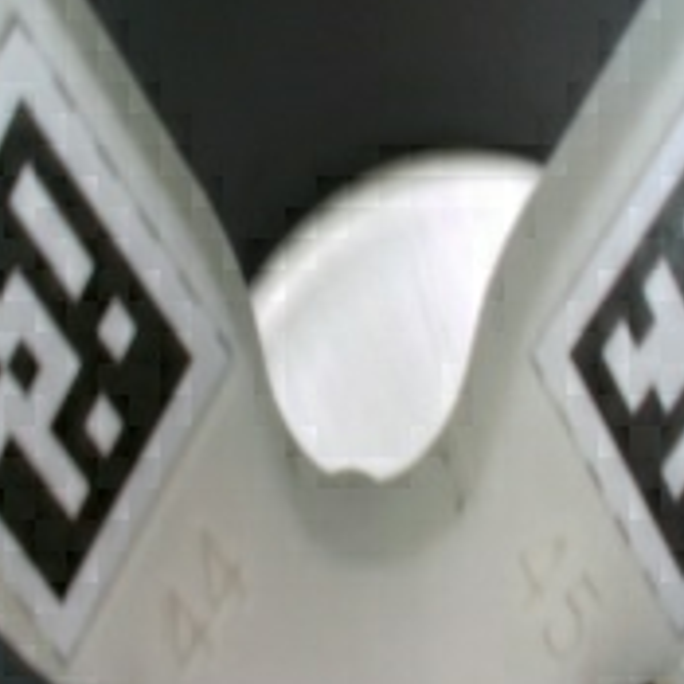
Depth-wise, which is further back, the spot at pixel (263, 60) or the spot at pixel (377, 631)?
The spot at pixel (263, 60)
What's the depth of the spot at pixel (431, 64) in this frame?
Roughly 19.3 cm
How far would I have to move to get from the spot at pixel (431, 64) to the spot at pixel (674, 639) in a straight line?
Roughly 14.2 cm
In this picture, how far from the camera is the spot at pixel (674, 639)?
Roughly 6.8 cm
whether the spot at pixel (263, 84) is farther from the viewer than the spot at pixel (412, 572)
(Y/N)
Y
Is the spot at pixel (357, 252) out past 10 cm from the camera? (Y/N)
Y
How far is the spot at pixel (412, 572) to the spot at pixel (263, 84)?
Roughly 14.0 cm
